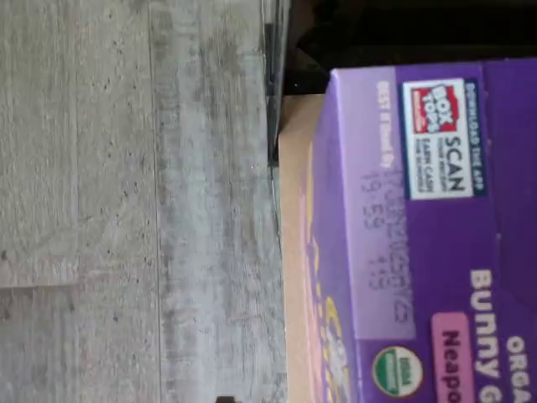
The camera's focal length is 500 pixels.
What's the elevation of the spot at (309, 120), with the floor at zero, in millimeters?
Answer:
75mm
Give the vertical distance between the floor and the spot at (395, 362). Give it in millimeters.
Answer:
275mm
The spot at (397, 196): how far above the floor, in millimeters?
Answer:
276mm
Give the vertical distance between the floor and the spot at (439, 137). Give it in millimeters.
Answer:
276mm
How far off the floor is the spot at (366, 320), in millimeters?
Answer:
274mm
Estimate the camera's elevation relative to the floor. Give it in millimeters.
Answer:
378mm
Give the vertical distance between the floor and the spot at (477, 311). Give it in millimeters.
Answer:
276mm
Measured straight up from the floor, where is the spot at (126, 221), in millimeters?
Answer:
0mm
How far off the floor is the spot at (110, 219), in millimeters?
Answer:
0mm
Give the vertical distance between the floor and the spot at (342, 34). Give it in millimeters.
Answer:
142mm
